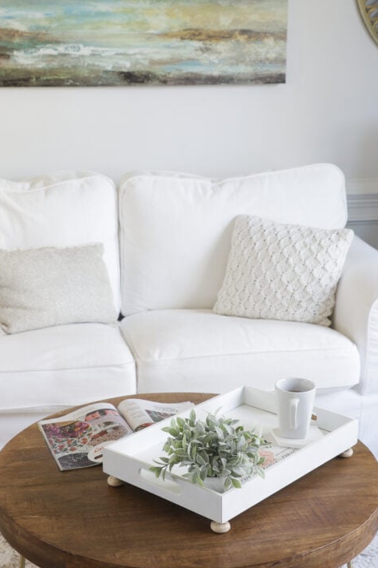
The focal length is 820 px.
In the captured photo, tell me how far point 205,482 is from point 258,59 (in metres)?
2.10

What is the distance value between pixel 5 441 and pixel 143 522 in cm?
102

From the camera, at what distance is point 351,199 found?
11.1ft

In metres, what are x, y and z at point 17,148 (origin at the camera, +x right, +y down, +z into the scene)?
(-0.65, -0.51, 3.13)

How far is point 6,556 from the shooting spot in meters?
2.18

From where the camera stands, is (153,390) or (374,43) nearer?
(153,390)

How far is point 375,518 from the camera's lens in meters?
1.53

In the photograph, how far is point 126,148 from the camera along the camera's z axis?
10.5 feet

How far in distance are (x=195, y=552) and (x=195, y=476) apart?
0.13 meters

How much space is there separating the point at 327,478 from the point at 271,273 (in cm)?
115

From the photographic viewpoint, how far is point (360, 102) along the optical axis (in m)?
3.34

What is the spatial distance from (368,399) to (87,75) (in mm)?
1559

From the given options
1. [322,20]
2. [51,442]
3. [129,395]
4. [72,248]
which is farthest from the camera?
[322,20]

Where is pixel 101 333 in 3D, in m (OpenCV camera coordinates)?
(-0.27, 0.15, 2.53)

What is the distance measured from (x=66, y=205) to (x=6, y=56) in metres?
0.64

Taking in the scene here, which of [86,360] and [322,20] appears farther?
[322,20]

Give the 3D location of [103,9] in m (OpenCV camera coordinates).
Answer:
(-0.31, -1.00, 3.02)

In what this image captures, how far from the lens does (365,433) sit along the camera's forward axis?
2.57 meters

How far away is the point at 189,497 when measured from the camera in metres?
1.47

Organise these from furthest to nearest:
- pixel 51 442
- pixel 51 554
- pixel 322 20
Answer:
pixel 322 20 > pixel 51 442 > pixel 51 554

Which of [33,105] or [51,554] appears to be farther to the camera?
[33,105]

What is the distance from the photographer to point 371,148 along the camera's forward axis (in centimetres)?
339

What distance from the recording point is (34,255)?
8.59 ft
